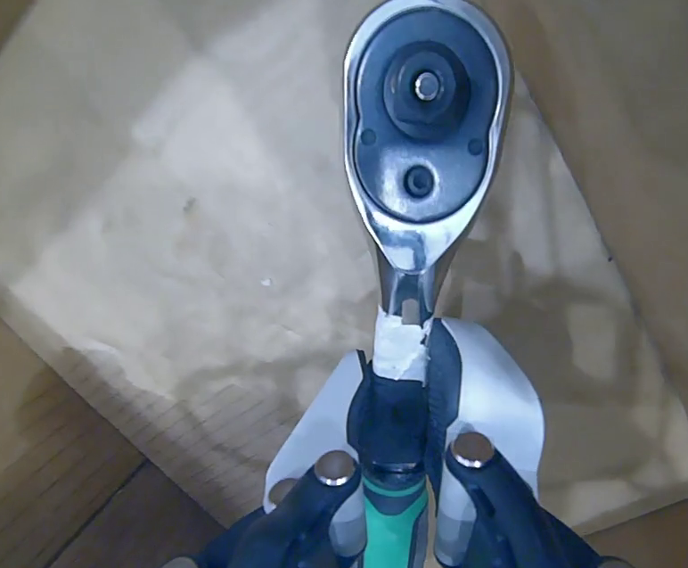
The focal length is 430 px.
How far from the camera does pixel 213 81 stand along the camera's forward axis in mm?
156

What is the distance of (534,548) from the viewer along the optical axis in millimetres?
59

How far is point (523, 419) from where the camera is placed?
0.288 feet

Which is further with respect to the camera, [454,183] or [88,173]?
[88,173]

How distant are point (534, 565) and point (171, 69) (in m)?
0.173

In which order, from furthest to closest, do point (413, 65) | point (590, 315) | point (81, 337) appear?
point (81, 337) > point (590, 315) > point (413, 65)

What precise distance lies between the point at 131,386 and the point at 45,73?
126 millimetres

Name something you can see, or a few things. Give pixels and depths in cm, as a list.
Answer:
- ratchet wrench (425,130): 8.9 cm

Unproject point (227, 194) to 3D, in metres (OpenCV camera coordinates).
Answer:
(-0.042, -0.029, 0.167)

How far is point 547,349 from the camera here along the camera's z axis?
0.500ft

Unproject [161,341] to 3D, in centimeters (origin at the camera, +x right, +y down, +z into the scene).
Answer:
(-7.6, 2.7, 19.4)

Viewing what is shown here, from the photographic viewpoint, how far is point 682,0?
0.073 meters

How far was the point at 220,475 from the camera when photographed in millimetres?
215

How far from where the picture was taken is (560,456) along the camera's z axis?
0.554ft

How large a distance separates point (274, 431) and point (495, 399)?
0.431 feet

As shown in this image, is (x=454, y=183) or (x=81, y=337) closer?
(x=454, y=183)

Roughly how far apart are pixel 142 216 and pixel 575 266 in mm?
159

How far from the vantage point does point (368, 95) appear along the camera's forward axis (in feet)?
0.296
